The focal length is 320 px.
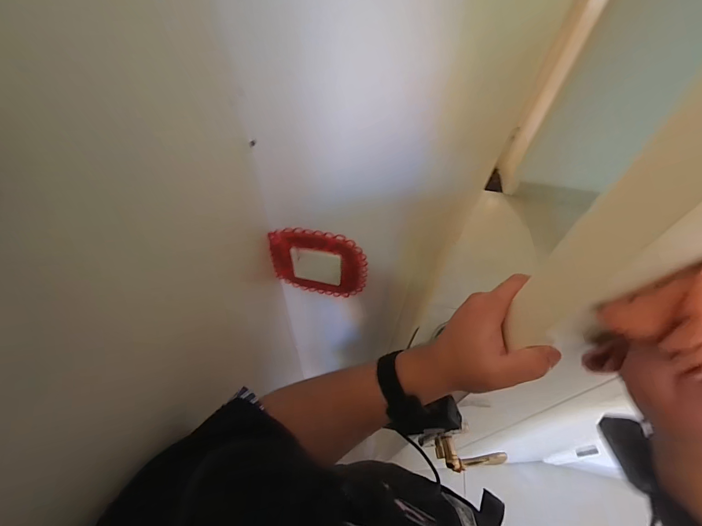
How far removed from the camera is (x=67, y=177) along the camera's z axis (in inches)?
11.22

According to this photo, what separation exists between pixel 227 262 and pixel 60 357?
15.95 inches

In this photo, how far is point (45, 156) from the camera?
27.9 cm

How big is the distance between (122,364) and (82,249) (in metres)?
0.090

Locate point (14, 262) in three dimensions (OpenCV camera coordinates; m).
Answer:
(-0.155, 0.000, 0.150)

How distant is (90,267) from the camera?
0.232 metres

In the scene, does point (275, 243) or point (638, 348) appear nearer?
point (638, 348)

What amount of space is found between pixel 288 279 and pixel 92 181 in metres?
0.340

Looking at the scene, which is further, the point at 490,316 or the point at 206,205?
the point at 206,205

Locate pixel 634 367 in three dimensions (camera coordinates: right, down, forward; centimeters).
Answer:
(19.6, 7.3, 22.5)

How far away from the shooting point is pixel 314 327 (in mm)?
724

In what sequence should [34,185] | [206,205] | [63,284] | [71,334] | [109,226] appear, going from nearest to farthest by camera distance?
1. [71,334]
2. [63,284]
3. [34,185]
4. [109,226]
5. [206,205]

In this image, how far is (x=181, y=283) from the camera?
0.391 m

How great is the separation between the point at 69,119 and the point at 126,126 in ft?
0.257

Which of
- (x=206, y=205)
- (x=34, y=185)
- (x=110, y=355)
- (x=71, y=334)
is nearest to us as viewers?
(x=71, y=334)

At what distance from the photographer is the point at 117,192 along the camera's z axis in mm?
344

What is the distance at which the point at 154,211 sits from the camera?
39.4cm

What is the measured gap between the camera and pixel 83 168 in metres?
0.315

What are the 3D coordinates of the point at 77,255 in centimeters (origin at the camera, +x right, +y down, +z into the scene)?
(-18.8, -0.5, 22.4)

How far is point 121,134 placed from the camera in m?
0.398

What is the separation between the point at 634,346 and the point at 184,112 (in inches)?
24.31

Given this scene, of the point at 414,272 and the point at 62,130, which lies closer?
the point at 62,130

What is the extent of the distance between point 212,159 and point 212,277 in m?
0.219
